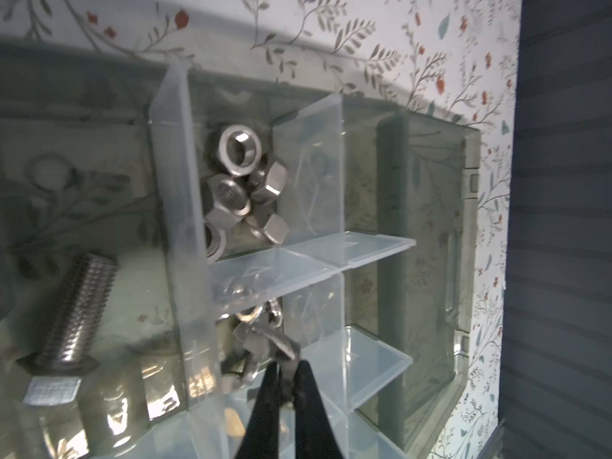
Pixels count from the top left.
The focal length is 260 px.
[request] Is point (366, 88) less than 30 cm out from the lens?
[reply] yes
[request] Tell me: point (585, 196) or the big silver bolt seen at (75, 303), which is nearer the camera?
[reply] big silver bolt seen at (75, 303)
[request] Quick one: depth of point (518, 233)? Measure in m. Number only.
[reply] 0.463
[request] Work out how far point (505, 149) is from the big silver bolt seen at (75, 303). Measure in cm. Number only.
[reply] 49.8
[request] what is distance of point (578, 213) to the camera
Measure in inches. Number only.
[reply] 15.9
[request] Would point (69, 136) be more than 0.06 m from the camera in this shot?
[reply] yes
